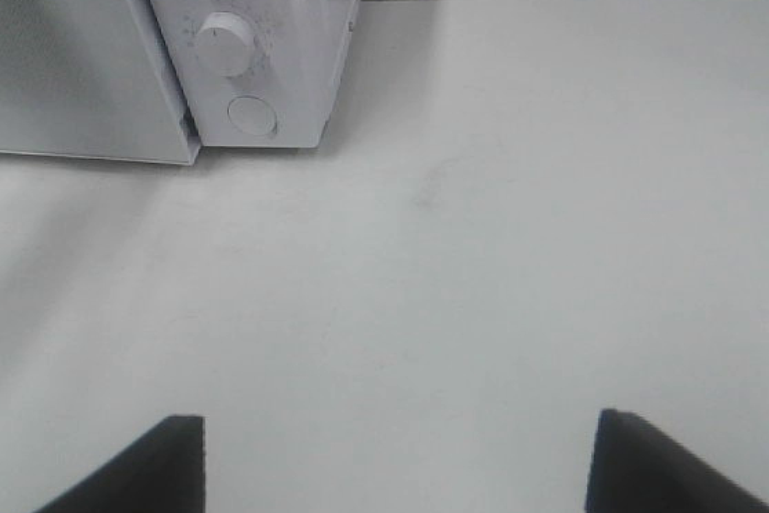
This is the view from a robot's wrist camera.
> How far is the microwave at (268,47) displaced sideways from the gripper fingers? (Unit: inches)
For the microwave at (268,47): 3.1 inches to the left.
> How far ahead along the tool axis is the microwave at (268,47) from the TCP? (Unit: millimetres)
The microwave at (268,47): 389 millimetres.
